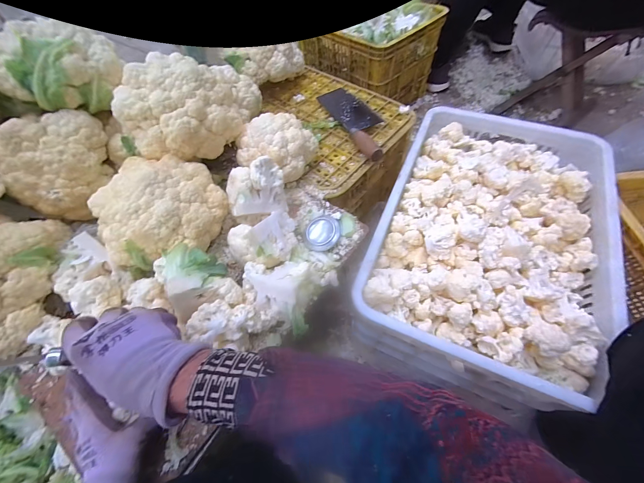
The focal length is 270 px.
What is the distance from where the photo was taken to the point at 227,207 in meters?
0.462

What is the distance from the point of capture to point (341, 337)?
0.661 meters

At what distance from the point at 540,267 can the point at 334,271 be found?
1.110 ft

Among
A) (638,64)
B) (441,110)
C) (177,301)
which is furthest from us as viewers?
(638,64)

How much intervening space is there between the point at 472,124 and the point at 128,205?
2.300 feet

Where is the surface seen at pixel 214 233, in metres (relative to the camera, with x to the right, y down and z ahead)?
(-0.176, -0.012, 0.450)

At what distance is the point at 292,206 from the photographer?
52.0 centimetres

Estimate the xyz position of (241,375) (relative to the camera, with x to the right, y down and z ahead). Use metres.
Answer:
(-0.066, 0.110, 0.223)

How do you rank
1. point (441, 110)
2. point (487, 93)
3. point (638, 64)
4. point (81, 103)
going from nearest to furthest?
point (81, 103), point (441, 110), point (487, 93), point (638, 64)

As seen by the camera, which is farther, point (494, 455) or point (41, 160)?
point (41, 160)

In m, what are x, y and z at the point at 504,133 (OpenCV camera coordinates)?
(0.410, -0.243, 0.616)

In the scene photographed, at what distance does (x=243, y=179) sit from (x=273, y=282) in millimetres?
164

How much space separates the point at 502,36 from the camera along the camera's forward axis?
1330 millimetres

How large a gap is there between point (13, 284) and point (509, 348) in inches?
26.48

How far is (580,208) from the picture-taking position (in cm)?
52.1

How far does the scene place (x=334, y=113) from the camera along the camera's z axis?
2.108 feet

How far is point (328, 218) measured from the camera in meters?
0.463

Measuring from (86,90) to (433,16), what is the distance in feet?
3.422

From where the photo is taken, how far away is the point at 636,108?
1033mm

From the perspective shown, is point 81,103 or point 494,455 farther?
point 81,103

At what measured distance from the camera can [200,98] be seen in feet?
1.381

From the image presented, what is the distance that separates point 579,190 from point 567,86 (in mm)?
736

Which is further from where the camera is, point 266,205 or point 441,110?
point 441,110
